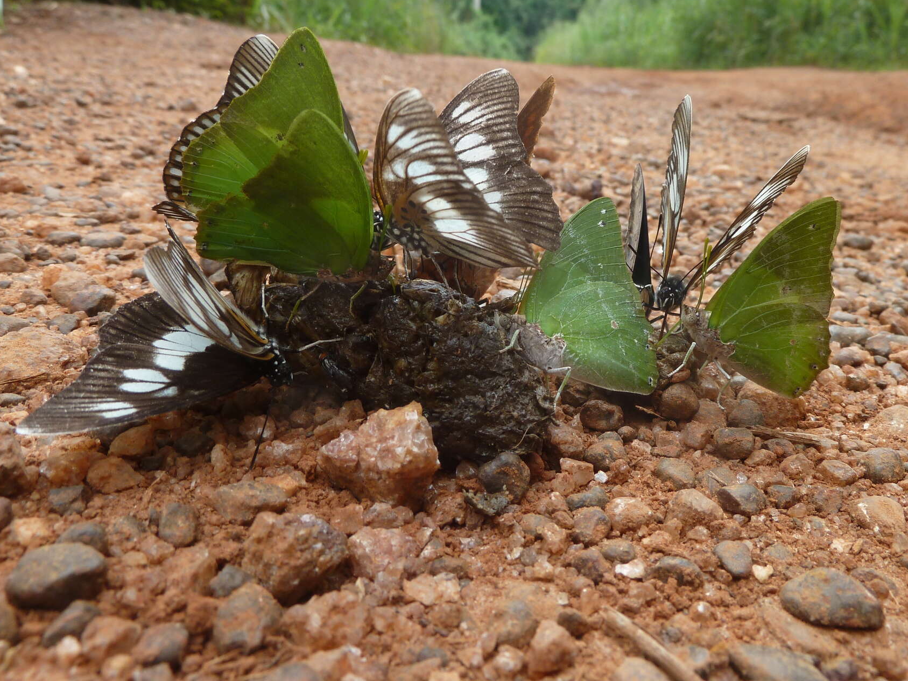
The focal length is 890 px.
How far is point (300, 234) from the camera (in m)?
0.176
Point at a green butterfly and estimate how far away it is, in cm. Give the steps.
Pixel: (280, 173)
Endpoints: (273, 265), (289, 36)
Size in the image = sqrt((289 - 273)^2 + (265 - 36)^2) = 230 px
True size: about 4.5 cm
Depth = focal length * true size / size in the image = 890 * 4.5 / 230 = 17.4 cm
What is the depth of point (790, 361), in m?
0.216
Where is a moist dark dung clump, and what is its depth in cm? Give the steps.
Pixel: (419, 359)
Endpoints: (269, 291), (547, 419)
Size in the image = sqrt((547 - 269)^2 + (419 - 291)^2) = 306 px
True size: about 6.5 cm
Depth = focal length * true size / size in the image = 890 * 6.5 / 306 = 18.9 cm
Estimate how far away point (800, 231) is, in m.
0.215
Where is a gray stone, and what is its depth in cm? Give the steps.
Pixel: (56, 576)
Endpoints: (6, 588), (105, 563)
Size in the image = sqrt((105 - 6)^2 + (588 - 563)^2) = 102 px
True size: about 1.7 cm
Depth = focal length * true size / size in the image = 890 * 1.7 / 102 = 14.8 cm
